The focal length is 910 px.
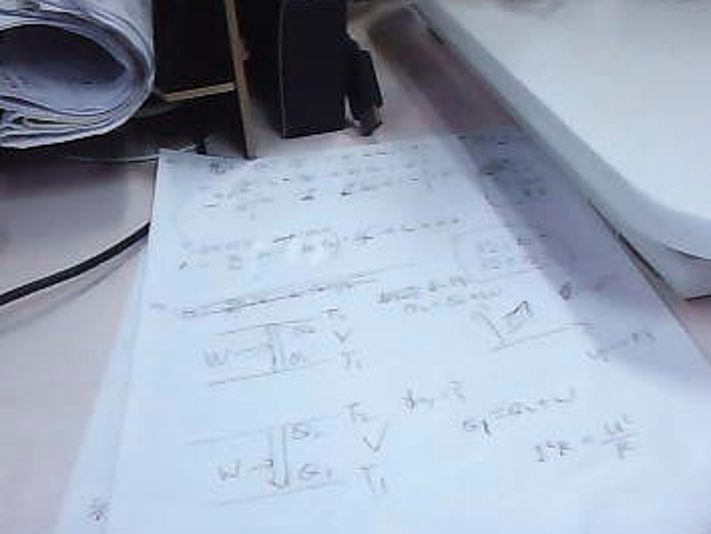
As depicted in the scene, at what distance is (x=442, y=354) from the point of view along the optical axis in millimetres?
351

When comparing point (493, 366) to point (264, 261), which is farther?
point (264, 261)

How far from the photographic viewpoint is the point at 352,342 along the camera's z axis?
0.361 m

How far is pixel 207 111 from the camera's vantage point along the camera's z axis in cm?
55.4

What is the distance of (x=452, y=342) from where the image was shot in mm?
357

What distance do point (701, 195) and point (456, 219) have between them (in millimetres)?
131

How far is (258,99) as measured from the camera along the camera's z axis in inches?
22.04

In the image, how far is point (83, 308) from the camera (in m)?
0.396

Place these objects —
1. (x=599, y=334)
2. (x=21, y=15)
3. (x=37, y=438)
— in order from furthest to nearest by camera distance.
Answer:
(x=21, y=15) > (x=599, y=334) > (x=37, y=438)

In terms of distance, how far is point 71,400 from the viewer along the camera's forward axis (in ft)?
1.132

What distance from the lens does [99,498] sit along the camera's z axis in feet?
0.989

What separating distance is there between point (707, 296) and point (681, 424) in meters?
0.078

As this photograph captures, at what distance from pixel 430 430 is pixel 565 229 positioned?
14.6cm

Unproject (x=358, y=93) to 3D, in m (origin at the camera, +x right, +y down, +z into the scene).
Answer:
(0.002, -0.099, 0.520)

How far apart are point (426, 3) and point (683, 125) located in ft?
0.740

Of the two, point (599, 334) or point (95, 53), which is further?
point (95, 53)

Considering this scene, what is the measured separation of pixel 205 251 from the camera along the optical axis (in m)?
0.427

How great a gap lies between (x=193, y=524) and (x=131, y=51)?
9.74 inches

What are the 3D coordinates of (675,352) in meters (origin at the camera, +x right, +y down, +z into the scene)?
(0.119, 0.032, 0.342)

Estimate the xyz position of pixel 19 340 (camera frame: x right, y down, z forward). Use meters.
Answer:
(-0.140, 0.030, 0.380)

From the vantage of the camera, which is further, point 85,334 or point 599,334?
point 85,334

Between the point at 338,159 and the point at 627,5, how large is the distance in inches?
7.13

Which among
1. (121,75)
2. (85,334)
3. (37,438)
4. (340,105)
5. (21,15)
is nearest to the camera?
(37,438)
